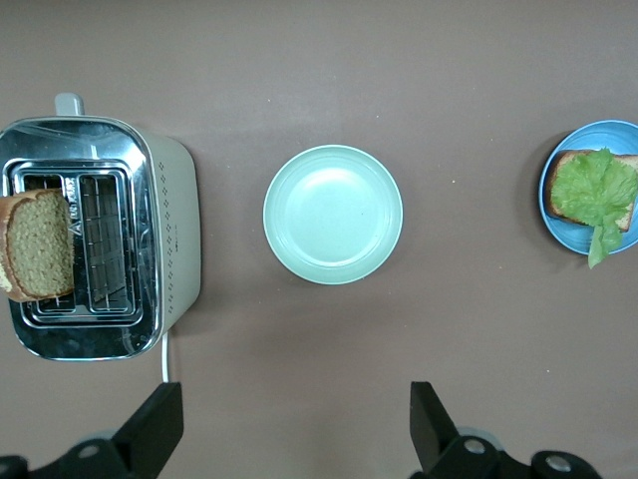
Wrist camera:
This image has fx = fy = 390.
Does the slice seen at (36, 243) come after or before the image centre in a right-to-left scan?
After.
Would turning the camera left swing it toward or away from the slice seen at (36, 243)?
Toward.
